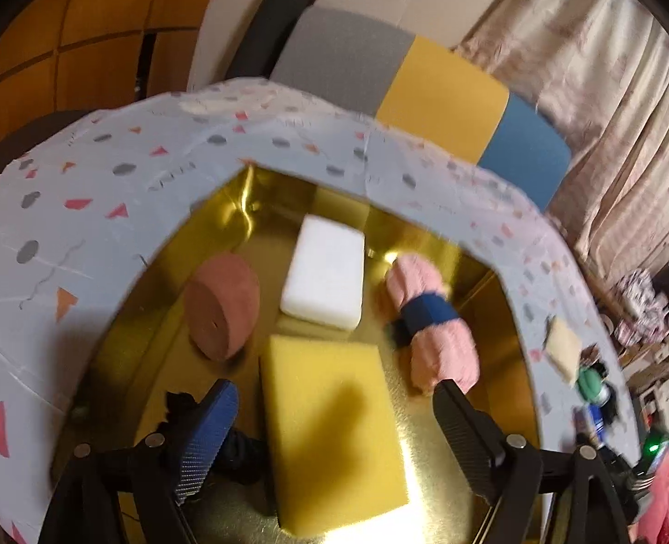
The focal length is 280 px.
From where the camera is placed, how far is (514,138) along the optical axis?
772mm

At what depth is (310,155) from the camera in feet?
1.322

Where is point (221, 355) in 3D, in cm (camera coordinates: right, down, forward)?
(-6.4, 4.6, 14.5)

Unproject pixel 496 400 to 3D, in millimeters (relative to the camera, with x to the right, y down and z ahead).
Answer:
(140, 106, 195)

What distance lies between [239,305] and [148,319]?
5.9cm

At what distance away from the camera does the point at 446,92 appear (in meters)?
0.734

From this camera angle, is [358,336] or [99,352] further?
[358,336]

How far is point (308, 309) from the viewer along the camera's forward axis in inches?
7.40

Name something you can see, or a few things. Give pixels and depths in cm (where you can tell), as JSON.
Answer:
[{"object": "pale patterned tablecloth", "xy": [87, 196]}, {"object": "gold metallic tray", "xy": [501, 395], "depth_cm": 19.2}, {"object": "navy band", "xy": [433, 321]}, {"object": "dusty-pink round puff", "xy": [221, 298], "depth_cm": 13.9}, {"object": "white rectangular foam block", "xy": [327, 273], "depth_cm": 20.7}]

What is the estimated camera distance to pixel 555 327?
348 mm

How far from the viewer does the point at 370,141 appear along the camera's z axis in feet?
1.681

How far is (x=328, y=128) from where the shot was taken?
0.485 meters

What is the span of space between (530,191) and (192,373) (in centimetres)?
115.1

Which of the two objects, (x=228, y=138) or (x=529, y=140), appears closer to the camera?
(x=228, y=138)

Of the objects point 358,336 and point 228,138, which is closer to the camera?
point 358,336

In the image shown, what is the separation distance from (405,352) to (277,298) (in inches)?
4.31

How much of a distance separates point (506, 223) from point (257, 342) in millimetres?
614

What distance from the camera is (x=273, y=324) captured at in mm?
192
